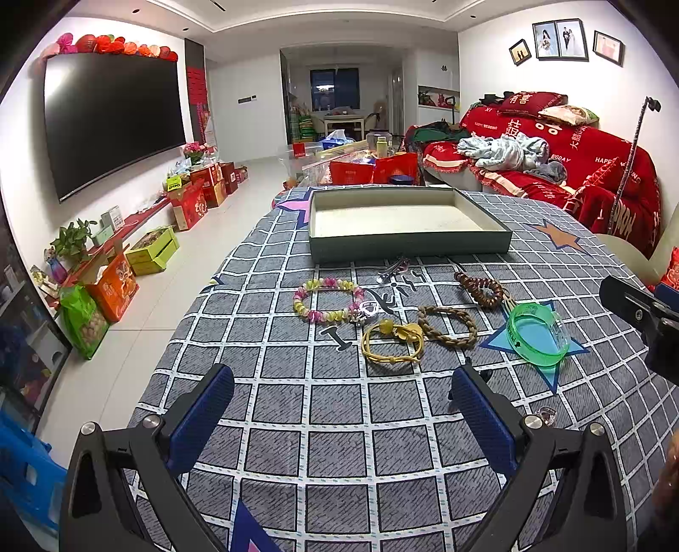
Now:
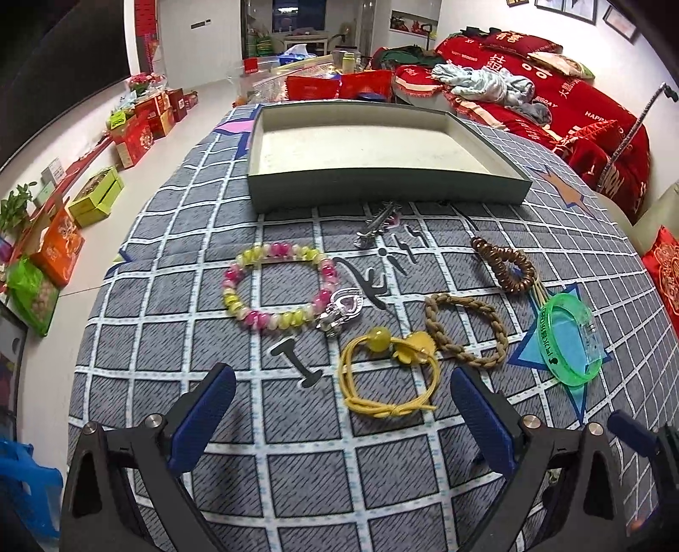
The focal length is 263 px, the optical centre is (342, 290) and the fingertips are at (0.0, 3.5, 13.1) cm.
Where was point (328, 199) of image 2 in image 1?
[361, 255]
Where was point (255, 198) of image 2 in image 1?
[314, 253]
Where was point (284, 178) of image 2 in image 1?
[333, 240]
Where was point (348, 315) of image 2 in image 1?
[369, 315]
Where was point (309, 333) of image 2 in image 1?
[345, 324]
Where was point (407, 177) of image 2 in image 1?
[416, 239]
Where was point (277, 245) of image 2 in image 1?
[328, 279]
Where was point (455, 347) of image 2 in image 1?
[437, 332]
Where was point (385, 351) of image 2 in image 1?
[390, 333]
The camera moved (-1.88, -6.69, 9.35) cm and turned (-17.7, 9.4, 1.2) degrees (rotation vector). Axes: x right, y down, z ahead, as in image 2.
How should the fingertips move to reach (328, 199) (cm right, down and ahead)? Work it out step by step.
Match in image 1: (361, 255)
Lens distortion: too large to triangulate
Depth ≈ 20.1 cm
Right of the camera ≈ -1.1 cm
Down from the camera ≈ -7.3 cm
Offset = (right, down, depth) - fingertips = (-1.1, -7.3, 20.1) - (0.0, 3.5, 13.1) = (-1.1, -10.8, 7.0) cm
Between the fingers? no
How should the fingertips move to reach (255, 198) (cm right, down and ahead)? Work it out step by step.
Match in image 1: (314, 253)
Lens distortion: too large to triangulate
Depth ≈ 18.5 cm
Right of the camera ≈ -6.7 cm
Down from the camera ≈ -7.1 cm
Offset = (right, down, depth) - fingertips = (-6.7, -7.1, 18.5) - (0.0, 3.5, 13.1) = (-6.7, -10.6, 5.4) cm
Between the fingers? no
